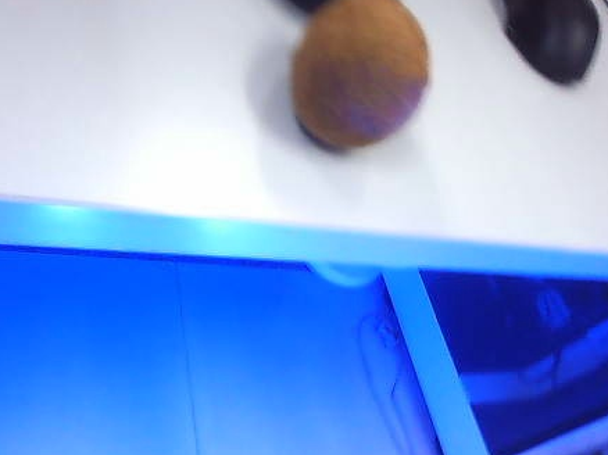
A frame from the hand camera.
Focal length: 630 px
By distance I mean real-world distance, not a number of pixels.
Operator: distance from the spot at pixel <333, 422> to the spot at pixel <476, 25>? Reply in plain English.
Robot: My estimate is 0.702 meters.
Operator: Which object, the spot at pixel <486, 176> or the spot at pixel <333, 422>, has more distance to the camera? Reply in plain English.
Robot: That's the spot at pixel <333, 422>.
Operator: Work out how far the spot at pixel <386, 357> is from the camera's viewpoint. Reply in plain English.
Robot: It's about 1.091 meters away.
